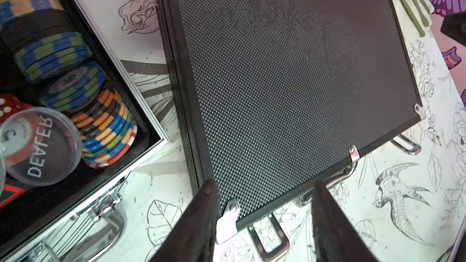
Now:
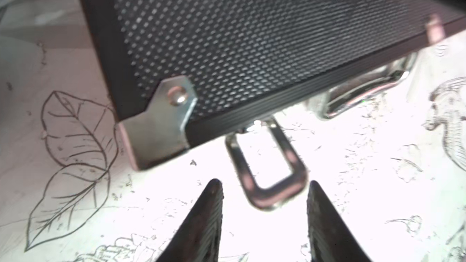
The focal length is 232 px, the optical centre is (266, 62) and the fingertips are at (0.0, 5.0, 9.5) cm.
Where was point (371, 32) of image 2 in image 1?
[324, 157]
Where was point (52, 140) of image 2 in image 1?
[150, 230]
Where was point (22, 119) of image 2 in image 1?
[138, 217]
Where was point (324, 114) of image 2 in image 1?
[300, 202]
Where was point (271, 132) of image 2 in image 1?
[270, 219]
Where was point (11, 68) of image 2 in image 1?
[136, 189]
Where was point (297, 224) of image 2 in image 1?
out of view
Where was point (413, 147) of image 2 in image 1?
[368, 222]
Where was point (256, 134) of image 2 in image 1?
[263, 222]
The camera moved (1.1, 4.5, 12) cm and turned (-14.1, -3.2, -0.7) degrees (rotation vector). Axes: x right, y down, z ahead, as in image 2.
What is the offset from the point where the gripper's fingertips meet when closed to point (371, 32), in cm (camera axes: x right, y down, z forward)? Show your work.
In image 1: (324, 157)
Lens distortion: small, but non-square pixels can throw off triangulation
Depth ≈ 10.4 cm
Right of the camera = (x − centre x) × depth / focal length = (371 − 266) × 10.4 / 232 = 4.7 cm
Down from the camera = (y − centre y) × depth / focal length = (32 − 62) × 10.4 / 232 = -1.3 cm
Offset = (right, down, depth) − fingertips = (4.7, -1.3, 10.4) − (0.0, 5.0, 9.5) = (4.7, -6.3, 0.9) cm
Between the fingers? no
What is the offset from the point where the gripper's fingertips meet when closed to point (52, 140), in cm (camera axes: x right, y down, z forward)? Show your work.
In image 1: (150, 230)
Lens distortion: small
With the camera's turn undone = (150, 230) rotated by (14.1, 3.2, 0.7) degrees = (178, 151)
Parallax in x = 178 − 52 = 126 px
Pixels from centre = 178 − 266 = -88 px
Depth = (focal length × move right − pixels from centre × move ahead) / parallax = (232 × 1.1 − (-88) × 12) / 126 = (255.2 − (-1056)) / 126 = 1311.2 / 126 = 10.4 cm
Right of the camera = (x − centre x) × depth / focal length = (52 − 266) × 10.4 / 232 = -9.6 cm
Down from the camera = (y − centre y) × depth / focal length = (140 − 62) × 10.4 / 232 = 3.5 cm
Offset = (right, down, depth) − fingertips = (-9.6, 3.5, 10.4) − (0.0, 5.0, 9.5) = (-9.6, -1.5, 0.9) cm
Between the fingers? no
